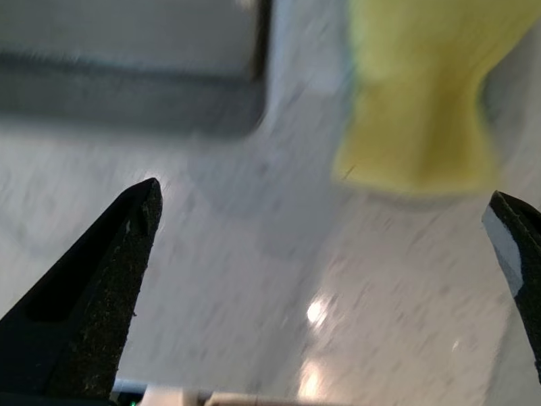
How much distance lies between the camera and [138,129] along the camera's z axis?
158 mm

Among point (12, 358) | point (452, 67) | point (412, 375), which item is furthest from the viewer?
point (412, 375)

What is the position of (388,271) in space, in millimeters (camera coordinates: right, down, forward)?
(44, 26, 159)

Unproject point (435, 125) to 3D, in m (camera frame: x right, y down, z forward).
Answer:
(0.050, -0.023, 0.128)

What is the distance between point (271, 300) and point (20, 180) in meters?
0.102

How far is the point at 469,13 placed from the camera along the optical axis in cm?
12.1

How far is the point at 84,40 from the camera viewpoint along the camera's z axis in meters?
0.157

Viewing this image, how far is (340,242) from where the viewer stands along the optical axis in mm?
158

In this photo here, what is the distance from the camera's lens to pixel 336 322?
16.6cm

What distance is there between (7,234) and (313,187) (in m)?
0.117

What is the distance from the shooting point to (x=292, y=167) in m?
0.152

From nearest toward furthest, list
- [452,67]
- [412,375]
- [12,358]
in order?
[12,358] → [452,67] → [412,375]

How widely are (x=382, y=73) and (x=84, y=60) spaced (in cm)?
10.4

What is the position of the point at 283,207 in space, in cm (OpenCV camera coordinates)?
(0.5, 0.2, 15.6)

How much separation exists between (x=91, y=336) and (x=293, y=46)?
0.352 feet

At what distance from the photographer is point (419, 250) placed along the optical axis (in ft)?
0.514

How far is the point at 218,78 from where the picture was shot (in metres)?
0.156

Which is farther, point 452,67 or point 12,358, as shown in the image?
point 452,67

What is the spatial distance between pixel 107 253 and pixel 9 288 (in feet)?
0.359

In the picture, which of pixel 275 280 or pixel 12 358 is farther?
pixel 275 280

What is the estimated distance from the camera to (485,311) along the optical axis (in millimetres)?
159

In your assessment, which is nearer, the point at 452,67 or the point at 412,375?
the point at 452,67

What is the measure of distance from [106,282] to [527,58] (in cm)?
13.7
